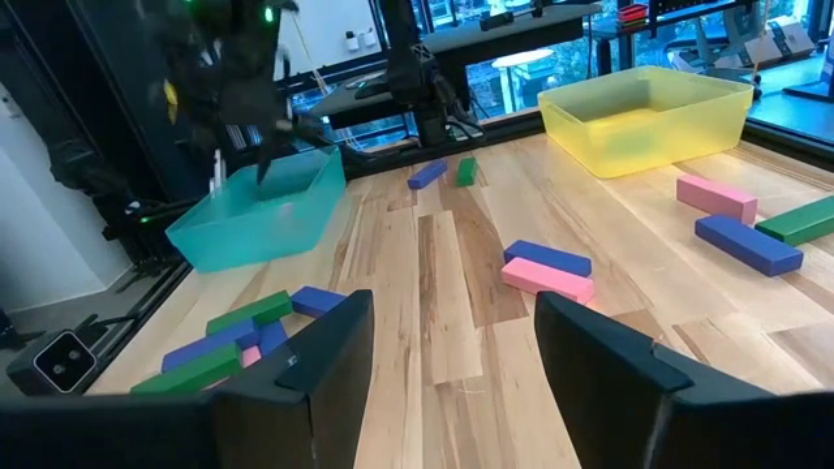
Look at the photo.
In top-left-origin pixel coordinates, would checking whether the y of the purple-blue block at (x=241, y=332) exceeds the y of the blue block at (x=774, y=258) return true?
yes
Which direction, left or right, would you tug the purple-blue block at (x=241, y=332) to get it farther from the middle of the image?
left
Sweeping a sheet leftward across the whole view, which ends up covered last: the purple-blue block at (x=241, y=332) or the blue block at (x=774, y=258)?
the purple-blue block
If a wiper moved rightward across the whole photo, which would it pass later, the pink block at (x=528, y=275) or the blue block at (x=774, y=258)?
the blue block
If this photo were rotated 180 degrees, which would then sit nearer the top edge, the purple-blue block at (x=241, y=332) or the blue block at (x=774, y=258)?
the purple-blue block
